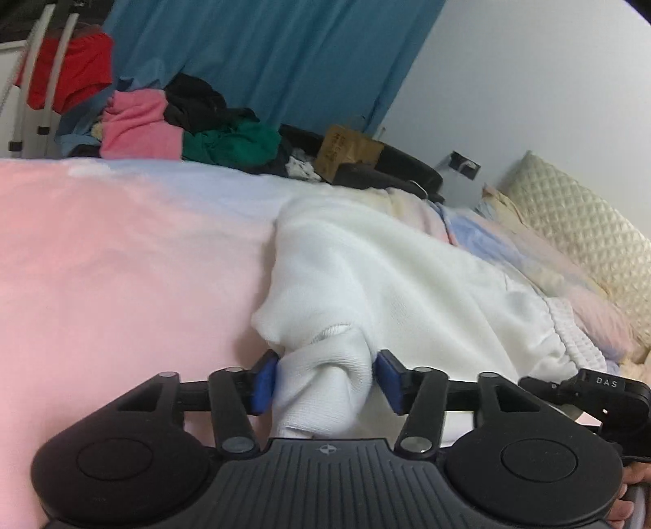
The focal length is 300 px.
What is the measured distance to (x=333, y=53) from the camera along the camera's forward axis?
124.5 cm

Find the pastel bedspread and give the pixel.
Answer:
(122, 252)

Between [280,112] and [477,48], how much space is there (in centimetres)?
116.9

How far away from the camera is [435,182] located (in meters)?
1.425

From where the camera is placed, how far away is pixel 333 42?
1196mm

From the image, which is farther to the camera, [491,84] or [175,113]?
[491,84]

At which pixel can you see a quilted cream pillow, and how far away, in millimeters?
[578,228], 944 millimeters

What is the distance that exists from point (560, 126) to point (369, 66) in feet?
3.502

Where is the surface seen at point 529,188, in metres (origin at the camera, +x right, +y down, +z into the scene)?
(0.893, -0.416, 1.093)

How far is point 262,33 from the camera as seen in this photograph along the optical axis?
1.025 m

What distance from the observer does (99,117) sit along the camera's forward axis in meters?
0.721

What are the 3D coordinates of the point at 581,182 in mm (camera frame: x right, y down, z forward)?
(1117, -441, 945)

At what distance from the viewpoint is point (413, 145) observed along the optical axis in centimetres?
155.6

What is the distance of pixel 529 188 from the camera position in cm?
109.3

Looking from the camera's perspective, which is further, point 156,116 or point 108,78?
point 156,116

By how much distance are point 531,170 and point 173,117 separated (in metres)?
1.487

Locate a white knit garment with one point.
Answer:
(391, 277)

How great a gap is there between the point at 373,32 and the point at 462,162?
0.880 meters

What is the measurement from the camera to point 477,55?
46.15 inches

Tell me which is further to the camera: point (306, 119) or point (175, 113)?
point (306, 119)
